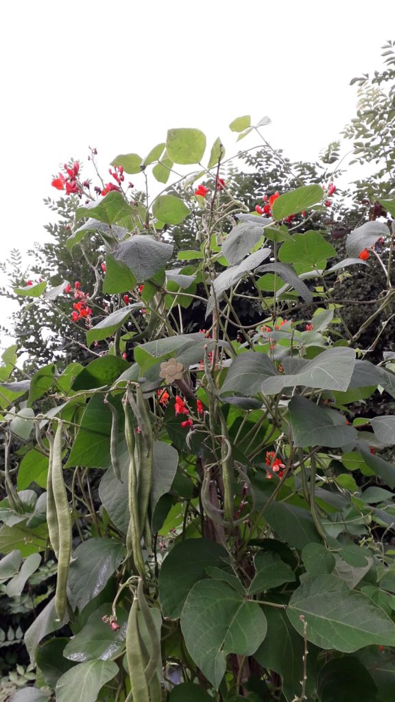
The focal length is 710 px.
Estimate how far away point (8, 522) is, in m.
1.026
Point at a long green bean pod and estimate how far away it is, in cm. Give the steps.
Location: (61, 524)
Edge pixels: (60, 421), (62, 618)
Size in pixels = √((62 − 60)² + (618 − 421)²) = 197 px
Real size ≈ 22.7 cm
Distance from the camera = focal length × real size / size in pixels = 710 × 22.7 / 197 = 81.8 cm
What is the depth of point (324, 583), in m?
0.805
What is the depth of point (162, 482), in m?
0.801
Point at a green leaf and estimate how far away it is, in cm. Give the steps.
Location: (220, 626)
Edge pixels: (219, 686), (220, 581)
Size in pixels = √((220 − 219)² + (686 − 581)²) = 105 px
Real size ≈ 11.4 cm
Distance from the camera = focal length × real size / size in pixels = 710 × 11.4 / 105 = 77.1 cm
